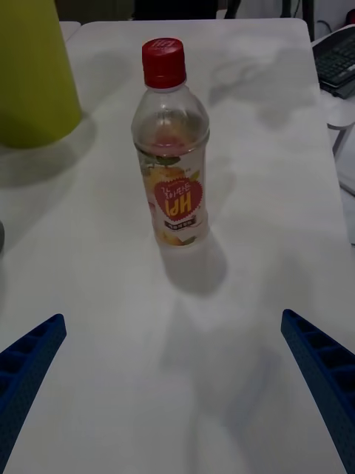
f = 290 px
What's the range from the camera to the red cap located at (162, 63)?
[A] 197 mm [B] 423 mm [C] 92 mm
A
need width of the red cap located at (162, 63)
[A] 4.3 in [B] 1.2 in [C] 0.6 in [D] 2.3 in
B
